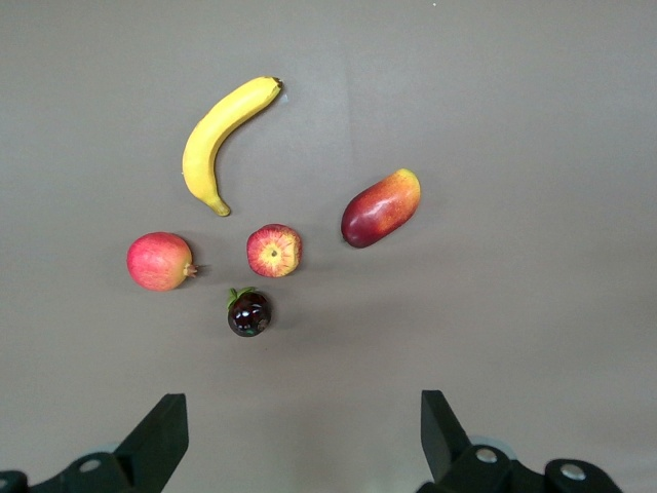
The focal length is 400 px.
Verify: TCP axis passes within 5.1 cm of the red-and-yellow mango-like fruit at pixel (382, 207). No
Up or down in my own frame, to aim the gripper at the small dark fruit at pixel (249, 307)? Down
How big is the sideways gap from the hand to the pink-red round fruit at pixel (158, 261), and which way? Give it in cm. 20.4 cm left
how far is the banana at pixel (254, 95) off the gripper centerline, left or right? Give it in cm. 8.5 cm left
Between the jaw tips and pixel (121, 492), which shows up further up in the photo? The jaw tips
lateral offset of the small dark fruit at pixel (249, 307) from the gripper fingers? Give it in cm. 9.8 cm left
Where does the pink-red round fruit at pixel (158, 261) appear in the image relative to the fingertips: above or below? Above
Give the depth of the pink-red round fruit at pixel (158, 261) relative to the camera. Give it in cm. 48.9 cm
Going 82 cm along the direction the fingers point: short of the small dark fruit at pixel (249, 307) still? No
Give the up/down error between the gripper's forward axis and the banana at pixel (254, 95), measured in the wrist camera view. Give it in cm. 22.3 cm up
